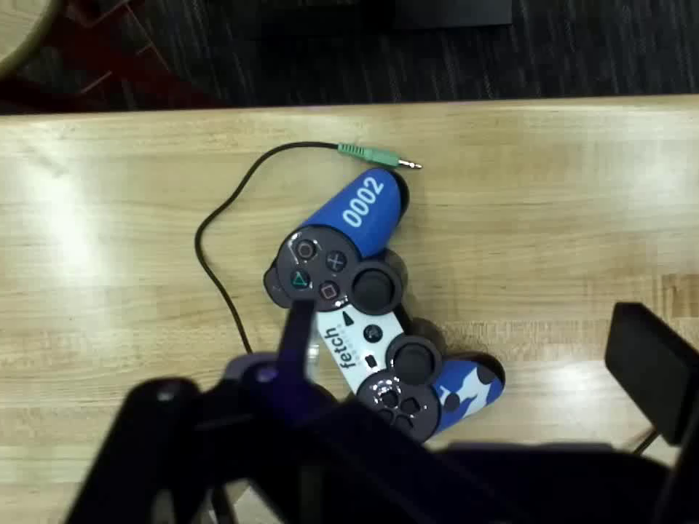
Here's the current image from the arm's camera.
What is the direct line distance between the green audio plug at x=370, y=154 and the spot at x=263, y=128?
6.6 centimetres
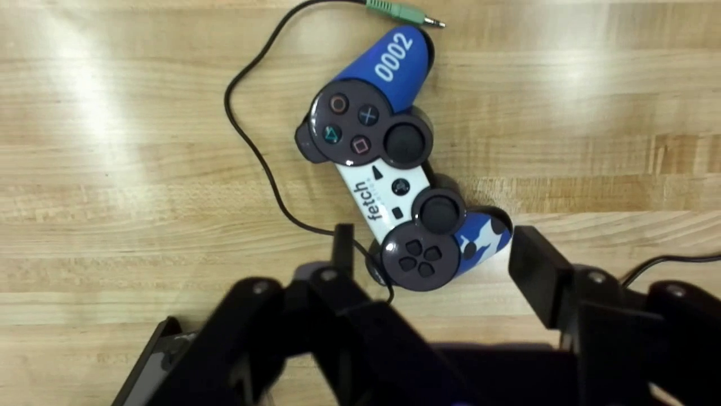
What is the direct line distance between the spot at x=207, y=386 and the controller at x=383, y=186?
16.9 centimetres
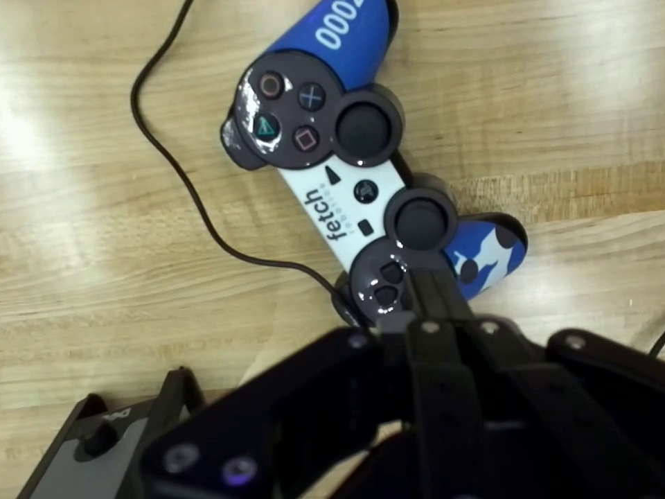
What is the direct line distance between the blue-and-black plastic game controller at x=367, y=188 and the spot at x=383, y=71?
6.7 centimetres
